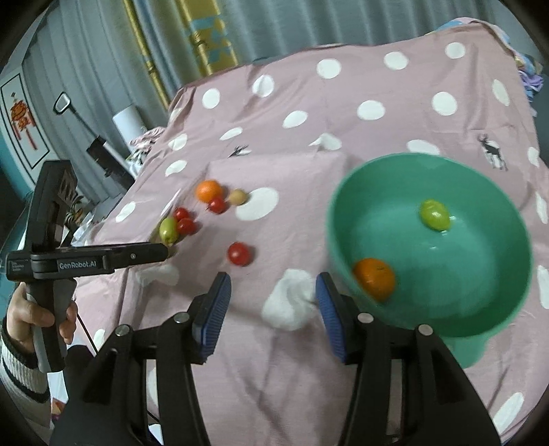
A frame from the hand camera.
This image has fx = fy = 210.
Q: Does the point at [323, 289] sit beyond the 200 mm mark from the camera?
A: no
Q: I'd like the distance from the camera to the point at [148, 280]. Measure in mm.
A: 235 mm
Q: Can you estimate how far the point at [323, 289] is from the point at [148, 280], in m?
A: 0.24 m
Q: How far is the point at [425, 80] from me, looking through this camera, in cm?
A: 34 cm
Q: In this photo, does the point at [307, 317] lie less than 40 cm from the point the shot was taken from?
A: yes
